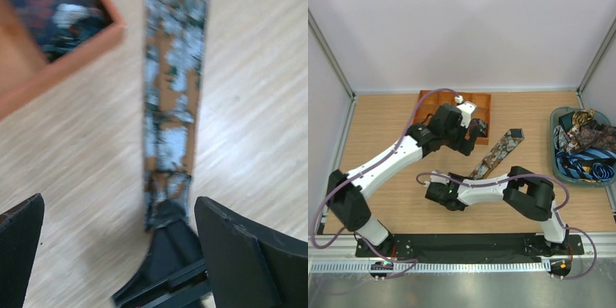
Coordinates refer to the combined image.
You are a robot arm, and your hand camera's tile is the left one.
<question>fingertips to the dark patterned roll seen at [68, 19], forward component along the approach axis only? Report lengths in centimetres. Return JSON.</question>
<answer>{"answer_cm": 16.5}</answer>
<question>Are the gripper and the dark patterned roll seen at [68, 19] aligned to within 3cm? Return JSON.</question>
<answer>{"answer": false}</answer>
